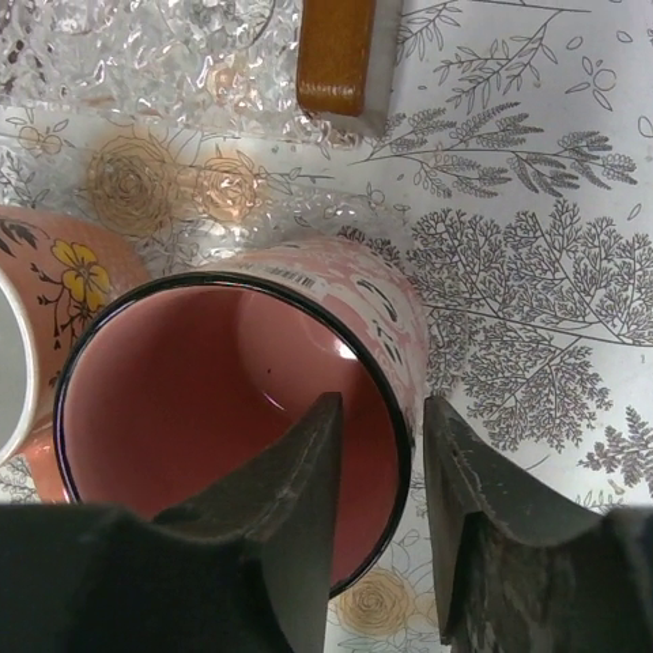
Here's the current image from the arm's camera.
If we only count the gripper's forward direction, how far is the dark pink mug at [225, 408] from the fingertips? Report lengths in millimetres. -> 38 mm
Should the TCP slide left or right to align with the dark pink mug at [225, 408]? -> left
